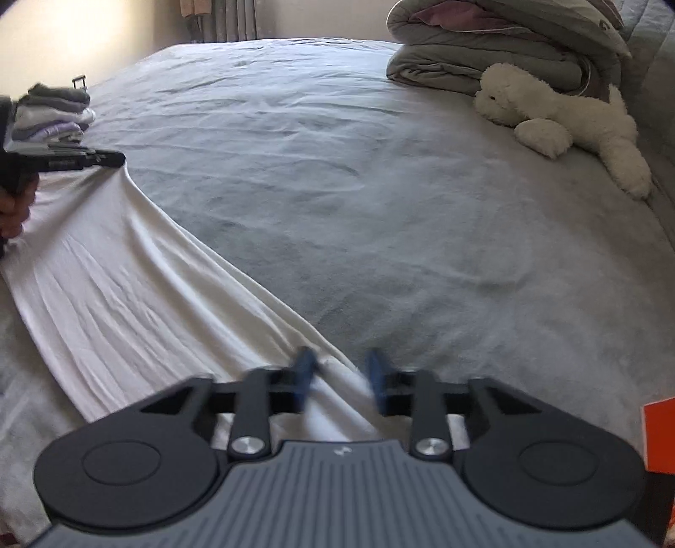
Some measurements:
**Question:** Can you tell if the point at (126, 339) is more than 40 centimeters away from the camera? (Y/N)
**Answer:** N

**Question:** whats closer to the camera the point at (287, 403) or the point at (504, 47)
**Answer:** the point at (287, 403)

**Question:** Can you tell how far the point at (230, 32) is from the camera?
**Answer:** around 189.0 centimeters

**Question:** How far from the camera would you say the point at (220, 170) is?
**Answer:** around 29.1 centimeters

